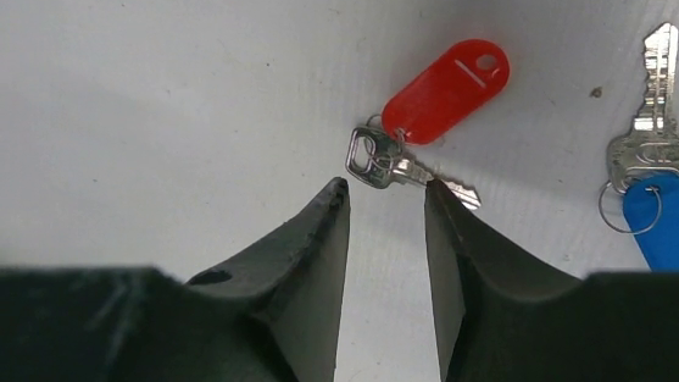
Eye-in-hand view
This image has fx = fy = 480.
The red key at [469, 75] is roughly 2.0 cm across.
As the crow flies, the red key at [469, 75] to the blue-tagged key at [651, 161] is 6.1 cm.
From the viewpoint of this photo, the red key at [469, 75] is 15.1 cm away.
The blue-tagged key at [651, 161] has a depth from the camera of 14.4 cm.
The span of the red key at [469, 75] along its longest direction is 4.9 cm.
